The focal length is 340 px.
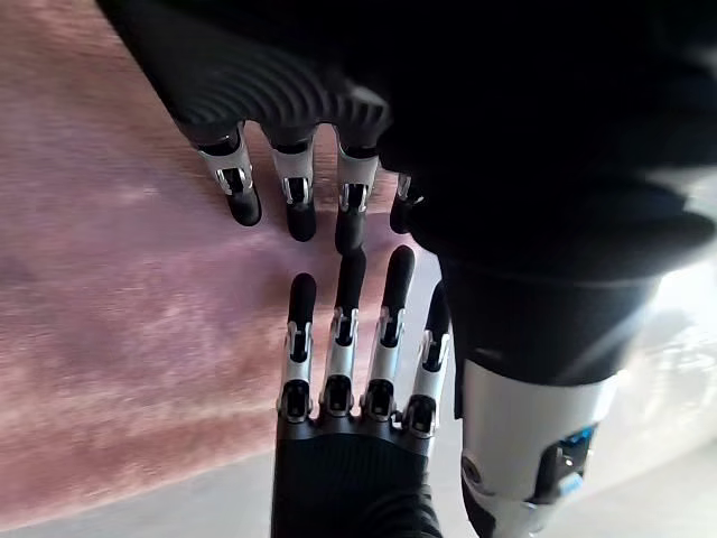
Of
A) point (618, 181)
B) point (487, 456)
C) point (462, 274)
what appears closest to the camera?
point (618, 181)

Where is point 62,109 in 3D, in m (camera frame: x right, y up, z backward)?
(-0.119, 0.067, -0.131)

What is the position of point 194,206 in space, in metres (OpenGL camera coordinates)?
(-0.083, 0.036, -0.164)

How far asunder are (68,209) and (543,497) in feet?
0.70

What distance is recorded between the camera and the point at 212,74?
7.1 centimetres

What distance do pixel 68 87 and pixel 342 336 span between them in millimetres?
156

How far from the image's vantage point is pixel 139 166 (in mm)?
148

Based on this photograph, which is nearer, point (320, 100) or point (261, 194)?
point (320, 100)

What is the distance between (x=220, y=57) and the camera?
6.7 centimetres

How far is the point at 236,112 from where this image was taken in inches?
3.27

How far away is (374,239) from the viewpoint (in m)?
0.19

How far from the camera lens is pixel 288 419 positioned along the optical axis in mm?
163

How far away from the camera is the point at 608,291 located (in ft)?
0.24

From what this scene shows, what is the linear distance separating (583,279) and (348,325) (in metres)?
0.13

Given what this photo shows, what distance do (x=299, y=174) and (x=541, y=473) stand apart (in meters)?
0.14

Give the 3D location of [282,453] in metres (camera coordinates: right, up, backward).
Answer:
(-0.038, -0.079, -0.157)

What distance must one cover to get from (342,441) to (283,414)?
0.03m

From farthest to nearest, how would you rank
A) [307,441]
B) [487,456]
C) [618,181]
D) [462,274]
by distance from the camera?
[307,441] → [487,456] → [462,274] → [618,181]

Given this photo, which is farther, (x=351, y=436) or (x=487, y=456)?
(x=351, y=436)

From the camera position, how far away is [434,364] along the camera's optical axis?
18.0cm

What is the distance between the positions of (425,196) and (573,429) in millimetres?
79

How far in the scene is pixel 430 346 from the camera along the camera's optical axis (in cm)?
18.2

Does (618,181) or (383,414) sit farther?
(383,414)
